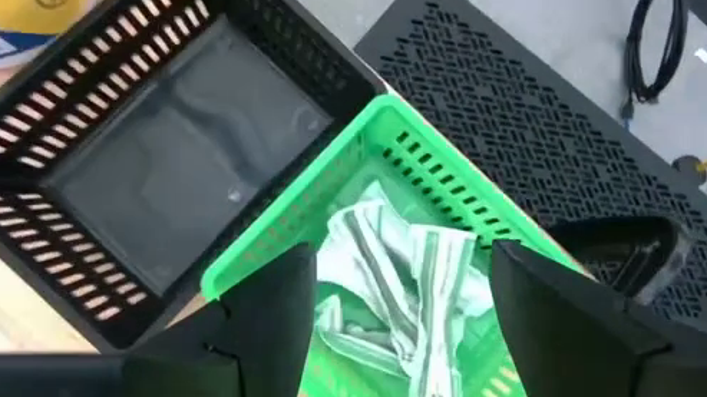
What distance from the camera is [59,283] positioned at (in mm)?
183

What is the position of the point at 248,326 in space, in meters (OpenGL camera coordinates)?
(-0.015, -0.018, -0.066)

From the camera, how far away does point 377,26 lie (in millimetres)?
539

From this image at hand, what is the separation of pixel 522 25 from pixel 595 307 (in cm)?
122.3

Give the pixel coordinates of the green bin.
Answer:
(353, 191)

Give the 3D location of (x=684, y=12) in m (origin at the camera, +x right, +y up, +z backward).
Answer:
(0.688, 0.387, -0.929)

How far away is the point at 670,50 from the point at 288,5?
1.07 meters

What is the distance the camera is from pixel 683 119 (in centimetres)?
116.7

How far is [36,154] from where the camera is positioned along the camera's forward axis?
0.21 metres

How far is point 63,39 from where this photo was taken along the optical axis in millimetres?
184

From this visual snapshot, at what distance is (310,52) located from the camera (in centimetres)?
21.1

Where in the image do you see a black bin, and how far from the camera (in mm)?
(161, 169), 233 mm

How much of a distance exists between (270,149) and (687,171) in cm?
87.2

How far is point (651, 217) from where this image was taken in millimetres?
251

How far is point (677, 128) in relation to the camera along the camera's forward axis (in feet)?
3.81

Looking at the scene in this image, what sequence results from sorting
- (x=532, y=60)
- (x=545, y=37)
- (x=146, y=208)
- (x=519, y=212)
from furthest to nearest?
(x=545, y=37), (x=532, y=60), (x=146, y=208), (x=519, y=212)

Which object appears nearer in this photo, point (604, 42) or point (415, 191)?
point (415, 191)

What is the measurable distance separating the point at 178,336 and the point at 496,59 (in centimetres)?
56.0
